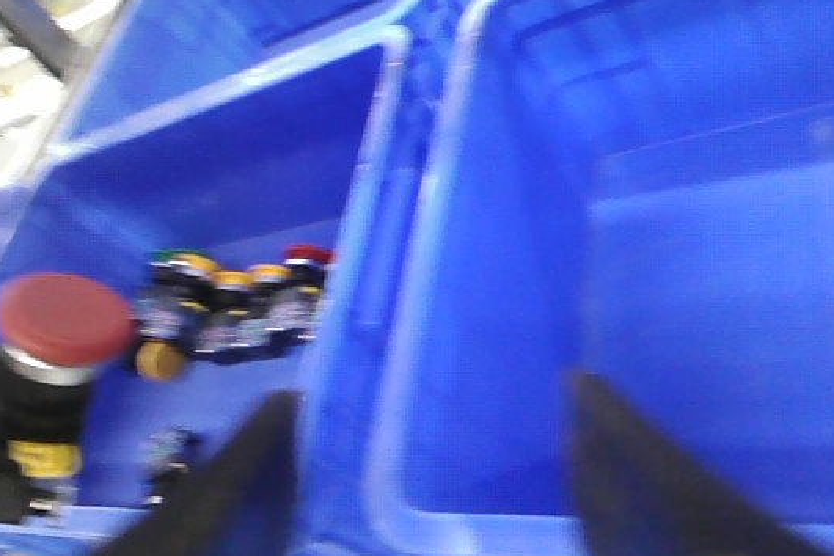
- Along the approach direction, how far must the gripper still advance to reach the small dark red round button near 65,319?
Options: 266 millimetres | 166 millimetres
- 166 millimetres
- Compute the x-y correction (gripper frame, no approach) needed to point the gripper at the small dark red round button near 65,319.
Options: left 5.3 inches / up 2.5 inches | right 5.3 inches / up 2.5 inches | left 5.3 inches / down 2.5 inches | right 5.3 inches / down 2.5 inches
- left 5.3 inches / down 2.5 inches
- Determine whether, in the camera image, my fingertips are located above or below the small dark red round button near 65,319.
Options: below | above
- below
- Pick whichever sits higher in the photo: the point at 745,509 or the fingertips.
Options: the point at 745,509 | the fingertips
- the fingertips
